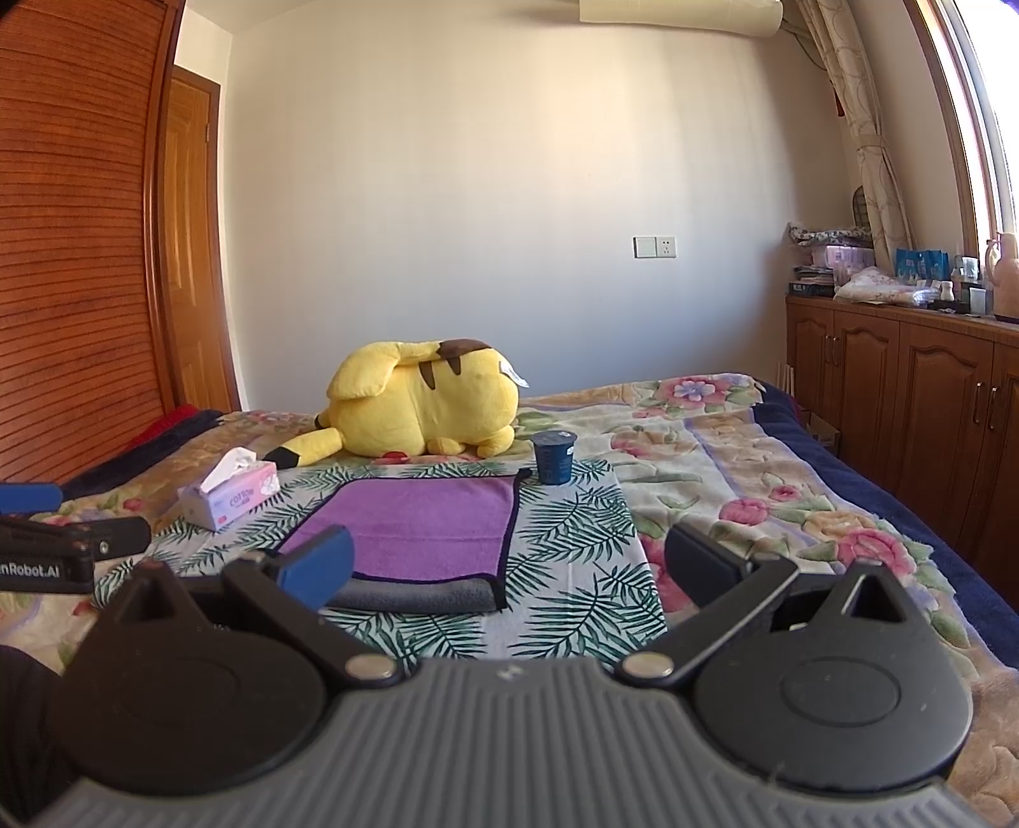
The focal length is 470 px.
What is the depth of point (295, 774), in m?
0.04
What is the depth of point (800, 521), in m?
0.53
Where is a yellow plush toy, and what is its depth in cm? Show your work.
Location: (412, 398)
Edge pixels: (392, 342), (397, 451)
Size in the image = √((397 − 392)² + (451 − 342)²) = 109 px
Physical size ≈ 21.9 cm
Distance = focal length × physical size / size in the image = 470 × 21.9 / 109 = 94.4 cm
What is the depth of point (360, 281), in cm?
188.4
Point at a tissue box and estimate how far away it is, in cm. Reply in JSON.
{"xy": [210, 510], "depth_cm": 56.1}
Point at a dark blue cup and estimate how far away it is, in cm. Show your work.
Location: (553, 446)
Edge pixels: (554, 430), (554, 485)
Size in the image = 485 − 430 = 55 px
Physical size ≈ 8.0 cm
Distance = focal length × physical size / size in the image = 470 × 8.0 / 55 = 68.4 cm
